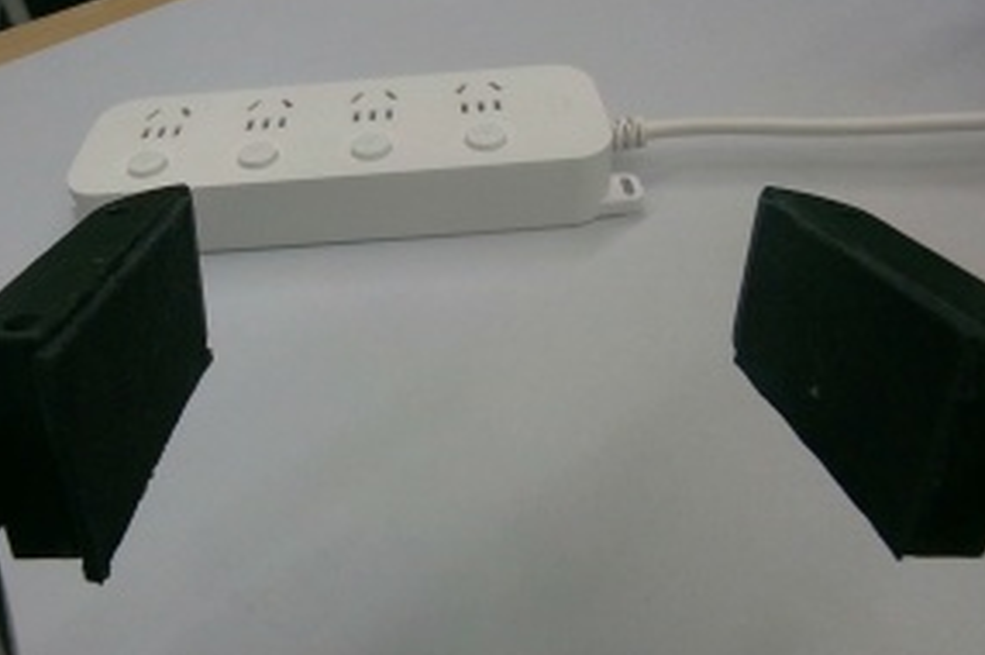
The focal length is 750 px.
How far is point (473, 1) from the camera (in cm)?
43.3
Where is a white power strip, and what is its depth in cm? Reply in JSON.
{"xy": [452, 153], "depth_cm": 27.0}
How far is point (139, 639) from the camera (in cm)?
18.3
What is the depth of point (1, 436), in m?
0.074
